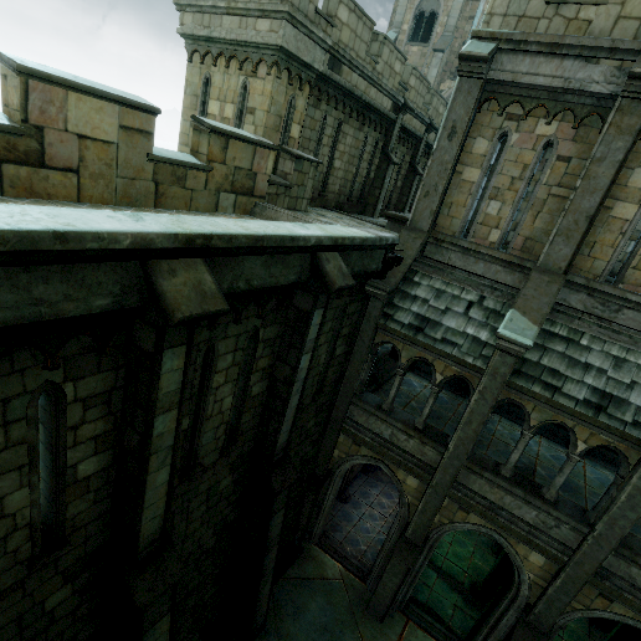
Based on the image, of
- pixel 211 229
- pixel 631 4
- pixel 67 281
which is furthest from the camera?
pixel 631 4

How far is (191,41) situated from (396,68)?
7.64m

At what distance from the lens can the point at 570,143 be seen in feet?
28.9

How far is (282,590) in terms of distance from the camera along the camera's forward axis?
11322 mm

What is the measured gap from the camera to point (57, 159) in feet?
21.0

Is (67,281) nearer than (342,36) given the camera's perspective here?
Yes

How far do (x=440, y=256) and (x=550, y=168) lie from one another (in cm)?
292

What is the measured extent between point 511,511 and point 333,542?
6.76 meters

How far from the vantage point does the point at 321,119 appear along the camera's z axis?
44.2 feet

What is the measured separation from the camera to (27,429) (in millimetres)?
3882

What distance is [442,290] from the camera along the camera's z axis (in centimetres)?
1013

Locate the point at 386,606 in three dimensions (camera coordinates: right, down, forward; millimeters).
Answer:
(1901, 8224, 11011)

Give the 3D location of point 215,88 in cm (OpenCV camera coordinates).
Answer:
(-315, -688, 1219)

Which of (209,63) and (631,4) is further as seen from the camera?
(209,63)

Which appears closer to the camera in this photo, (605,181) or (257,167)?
(605,181)

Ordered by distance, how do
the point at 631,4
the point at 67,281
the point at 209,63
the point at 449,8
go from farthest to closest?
the point at 449,8 → the point at 209,63 → the point at 631,4 → the point at 67,281

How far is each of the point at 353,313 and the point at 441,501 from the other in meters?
5.25

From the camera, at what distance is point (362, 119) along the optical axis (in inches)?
611

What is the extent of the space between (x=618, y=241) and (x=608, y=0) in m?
4.46

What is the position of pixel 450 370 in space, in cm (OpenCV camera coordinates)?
(314, 124, 970)

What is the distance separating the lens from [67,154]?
648 cm

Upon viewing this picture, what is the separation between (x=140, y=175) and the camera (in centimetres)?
767

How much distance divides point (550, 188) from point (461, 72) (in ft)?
10.6
